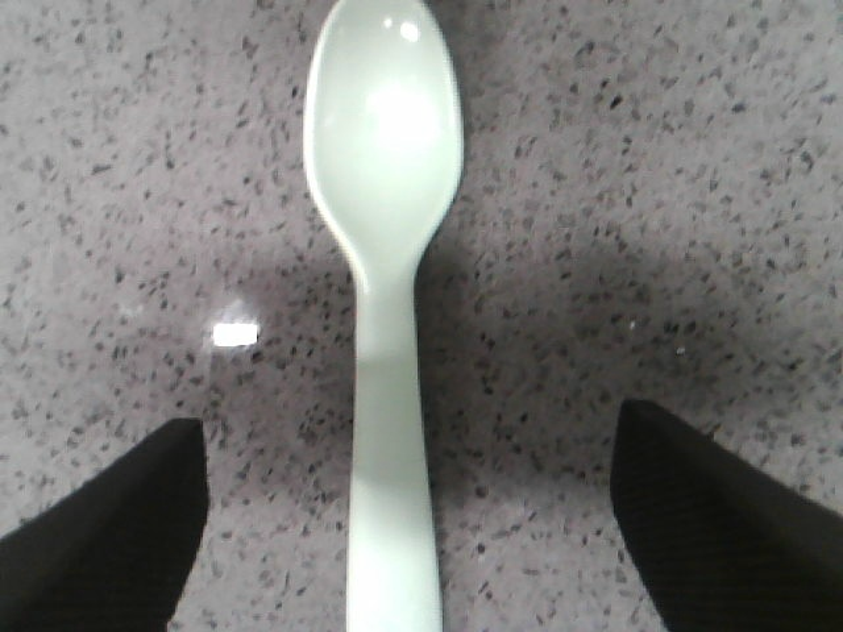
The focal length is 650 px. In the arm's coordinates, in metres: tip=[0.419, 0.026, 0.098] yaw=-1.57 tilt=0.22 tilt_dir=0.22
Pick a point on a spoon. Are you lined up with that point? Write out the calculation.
Spoon: at (382, 105)
Spot straight below the gripper: (410, 416)
Offset right in the picture ≈ -0.007 m
Offset up in the picture ≈ 0.063 m
Picture right, in the arm's axes = (cos(yaw), sin(yaw)) = (cos(-1.57), sin(-1.57)) = (0.001, -1.000)
Picture up, in the arm's axes = (-sin(yaw), cos(yaw)) = (1.000, 0.001)
Move = offset right × picture right + offset up × picture up = -0.007 × (0.001, -1.000) + 0.063 × (1.000, 0.001) = (0.063, 0.007) m
Goal = tip + move = (0.419, 0.026) + (0.063, 0.007) = (0.482, 0.033) m
Length of the move = √(0.063² + 0.007²) = 0.063 m
Lined up (within 0.02 m)? 0.063 ≥ 0.02, so no
